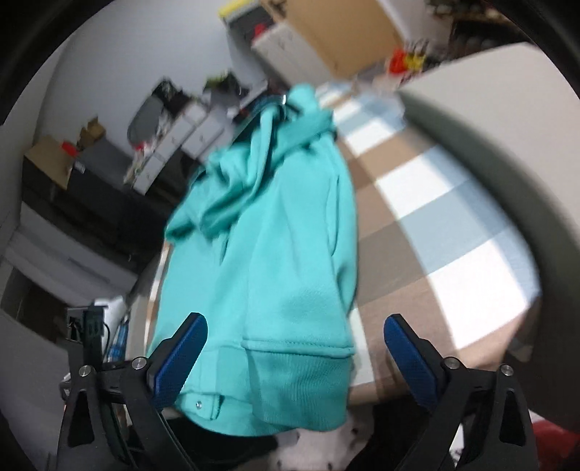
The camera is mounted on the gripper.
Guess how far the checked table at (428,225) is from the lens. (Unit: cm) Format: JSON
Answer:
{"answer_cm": 16.3}
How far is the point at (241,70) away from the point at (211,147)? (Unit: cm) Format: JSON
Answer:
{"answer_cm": 72.9}
